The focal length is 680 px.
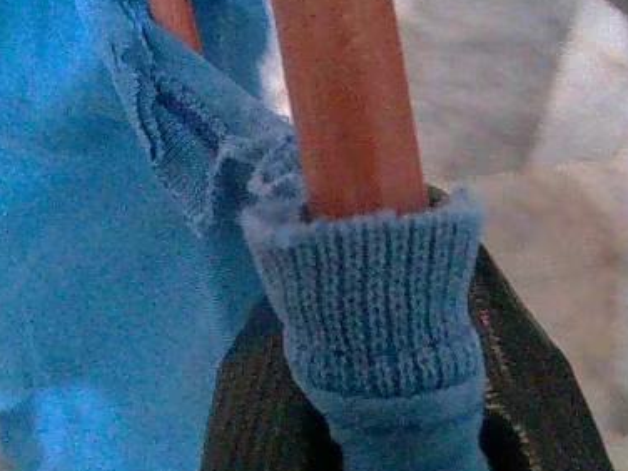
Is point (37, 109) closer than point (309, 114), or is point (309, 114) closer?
point (309, 114)

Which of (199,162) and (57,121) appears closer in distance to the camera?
(199,162)

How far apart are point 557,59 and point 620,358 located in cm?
37.7

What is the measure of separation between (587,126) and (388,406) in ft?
2.802

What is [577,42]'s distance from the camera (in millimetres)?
866

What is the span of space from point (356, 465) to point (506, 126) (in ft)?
2.657

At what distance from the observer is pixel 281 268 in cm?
5.7

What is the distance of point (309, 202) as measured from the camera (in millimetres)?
63

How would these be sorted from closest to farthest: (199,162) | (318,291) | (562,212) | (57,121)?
(318,291), (199,162), (57,121), (562,212)

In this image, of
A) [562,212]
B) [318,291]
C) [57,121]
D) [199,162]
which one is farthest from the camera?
[562,212]

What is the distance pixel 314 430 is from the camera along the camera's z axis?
6.0 centimetres

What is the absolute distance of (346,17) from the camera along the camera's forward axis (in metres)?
0.057

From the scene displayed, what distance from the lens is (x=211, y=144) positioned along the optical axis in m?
0.089

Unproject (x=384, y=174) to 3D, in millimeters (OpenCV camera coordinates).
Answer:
(6, -5, 60)

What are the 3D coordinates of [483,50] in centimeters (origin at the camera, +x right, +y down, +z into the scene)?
(21.6, -23.6, 85.2)

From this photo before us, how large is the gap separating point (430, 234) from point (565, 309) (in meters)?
0.764

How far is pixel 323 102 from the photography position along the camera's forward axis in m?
0.058

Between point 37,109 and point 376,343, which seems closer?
point 376,343

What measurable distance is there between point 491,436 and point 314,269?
0.023 metres

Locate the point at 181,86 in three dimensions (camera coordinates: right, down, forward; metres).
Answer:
(-0.019, -0.021, 0.096)

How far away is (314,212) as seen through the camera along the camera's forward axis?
63 mm

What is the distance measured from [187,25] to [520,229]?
2.364 feet

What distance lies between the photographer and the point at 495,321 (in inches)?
2.64
